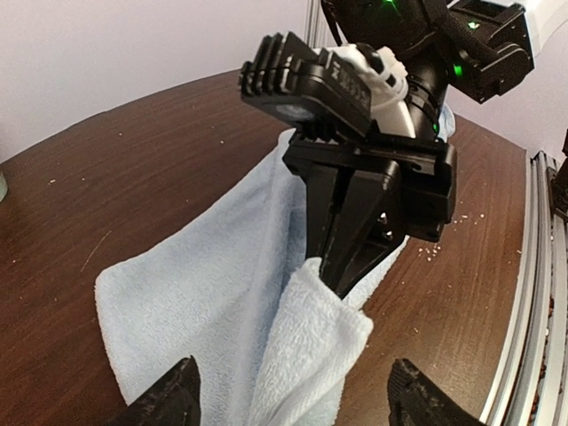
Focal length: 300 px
**tcp to the towel at (227, 293) along the approach axis, how far
Use inches.**
Approximately 4.7 inches.

**how much to nudge the hand left or right for the towel at (227, 293)
Use inches.**
Left 2.1 inches.

